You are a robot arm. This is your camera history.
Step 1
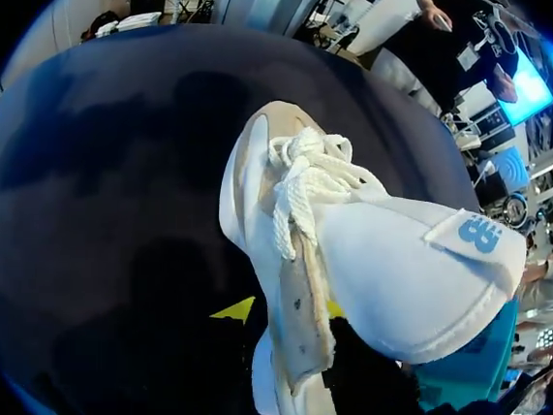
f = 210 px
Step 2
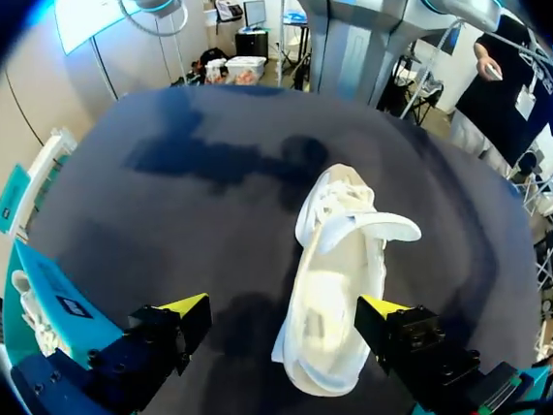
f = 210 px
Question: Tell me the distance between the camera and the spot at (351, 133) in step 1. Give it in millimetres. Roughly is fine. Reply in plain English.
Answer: Looking through the camera, the spot at (351, 133) in step 1 is about 268 mm away.

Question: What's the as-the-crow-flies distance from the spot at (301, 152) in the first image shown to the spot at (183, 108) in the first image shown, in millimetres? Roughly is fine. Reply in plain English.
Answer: As the crow flies, the spot at (301, 152) in the first image shown to the spot at (183, 108) in the first image shown is 172 mm.

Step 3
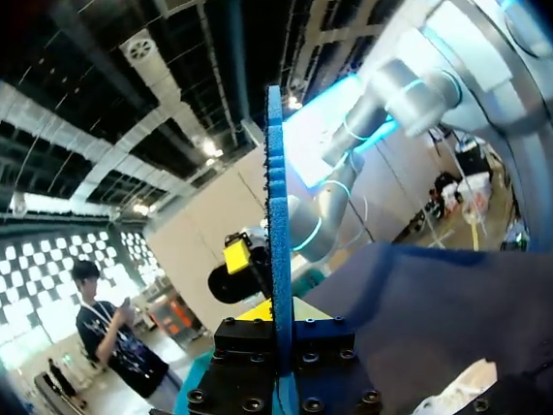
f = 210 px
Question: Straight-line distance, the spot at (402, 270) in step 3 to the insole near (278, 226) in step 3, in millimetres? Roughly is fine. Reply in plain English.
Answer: The direct distance between the spot at (402, 270) in step 3 and the insole near (278, 226) in step 3 works out to 703 mm.

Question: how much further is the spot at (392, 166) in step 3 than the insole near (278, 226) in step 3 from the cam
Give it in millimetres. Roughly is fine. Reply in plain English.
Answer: Depth-wise, the spot at (392, 166) in step 3 exceeds the insole near (278, 226) in step 3 by 2157 mm.

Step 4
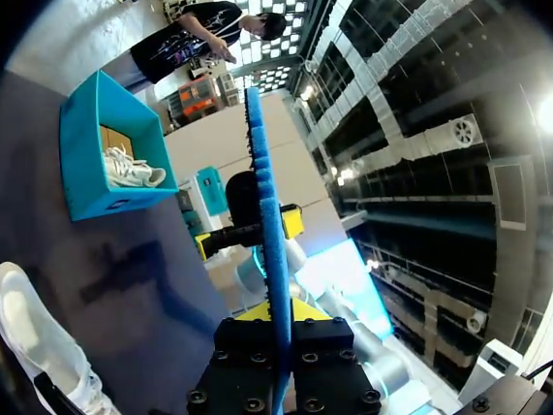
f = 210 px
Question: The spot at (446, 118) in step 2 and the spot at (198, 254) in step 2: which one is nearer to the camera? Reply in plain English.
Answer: Between the spot at (446, 118) in step 2 and the spot at (198, 254) in step 2, the one more in the foreground is the spot at (198, 254) in step 2.

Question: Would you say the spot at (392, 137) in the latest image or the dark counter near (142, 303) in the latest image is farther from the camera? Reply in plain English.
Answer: In terms of distance to the camera, between the spot at (392, 137) in the latest image and the dark counter near (142, 303) in the latest image the larger belongs to the spot at (392, 137) in the latest image.

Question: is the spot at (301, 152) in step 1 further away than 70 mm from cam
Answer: Yes.

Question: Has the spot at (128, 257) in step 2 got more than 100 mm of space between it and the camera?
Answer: Yes.

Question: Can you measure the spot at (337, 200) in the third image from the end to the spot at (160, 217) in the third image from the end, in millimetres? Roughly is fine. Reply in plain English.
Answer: Measured point to point, the spot at (337, 200) in the third image from the end and the spot at (160, 217) in the third image from the end are 275 mm apart.

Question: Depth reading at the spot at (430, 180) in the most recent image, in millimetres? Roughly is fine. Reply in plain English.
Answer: The picture puts the spot at (430, 180) in the most recent image at a depth of 3877 mm.

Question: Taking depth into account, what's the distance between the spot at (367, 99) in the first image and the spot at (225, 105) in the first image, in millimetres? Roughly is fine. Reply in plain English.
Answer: Straight-line distance, the spot at (367, 99) in the first image to the spot at (225, 105) in the first image: 280 mm.

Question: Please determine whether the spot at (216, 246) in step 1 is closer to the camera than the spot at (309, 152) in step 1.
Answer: No.

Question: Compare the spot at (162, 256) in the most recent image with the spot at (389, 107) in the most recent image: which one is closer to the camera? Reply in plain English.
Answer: Between the spot at (162, 256) in the most recent image and the spot at (389, 107) in the most recent image, the lens is nearest to the spot at (162, 256) in the most recent image.

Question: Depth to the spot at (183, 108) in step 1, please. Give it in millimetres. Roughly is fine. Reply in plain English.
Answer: The picture puts the spot at (183, 108) in step 1 at a depth of 191 mm.

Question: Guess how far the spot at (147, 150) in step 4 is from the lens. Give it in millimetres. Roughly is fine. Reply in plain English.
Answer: The distance between the lens and the spot at (147, 150) in step 4 is 598 mm.

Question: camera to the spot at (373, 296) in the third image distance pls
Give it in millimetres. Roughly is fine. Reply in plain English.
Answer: The spot at (373, 296) in the third image is at a depth of 582 mm.

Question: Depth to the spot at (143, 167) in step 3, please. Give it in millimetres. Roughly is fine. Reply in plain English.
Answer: In camera coordinates, the spot at (143, 167) in step 3 has a depth of 4938 mm.

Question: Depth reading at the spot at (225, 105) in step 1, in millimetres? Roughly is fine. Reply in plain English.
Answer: The estimated depth of the spot at (225, 105) in step 1 from the camera is 210 mm.

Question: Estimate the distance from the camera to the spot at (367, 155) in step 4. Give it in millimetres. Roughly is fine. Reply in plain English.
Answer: The camera is separated from the spot at (367, 155) in step 4 by 5632 mm.

